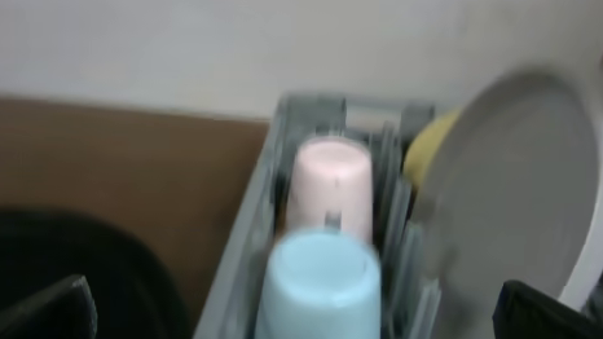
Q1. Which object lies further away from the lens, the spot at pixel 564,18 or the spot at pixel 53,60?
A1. spot at pixel 53,60

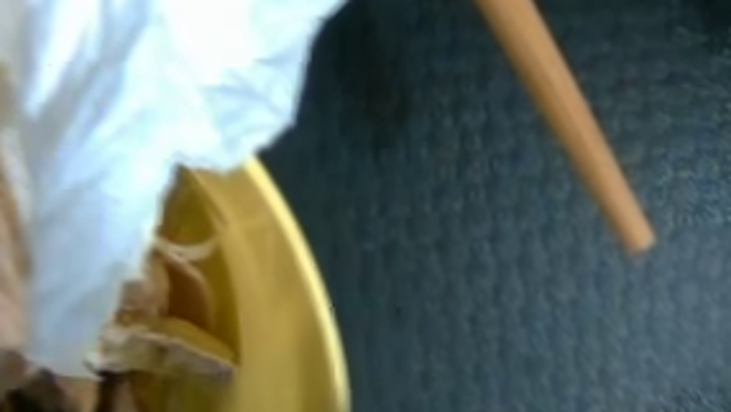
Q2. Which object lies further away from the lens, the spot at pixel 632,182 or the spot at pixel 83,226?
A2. spot at pixel 632,182

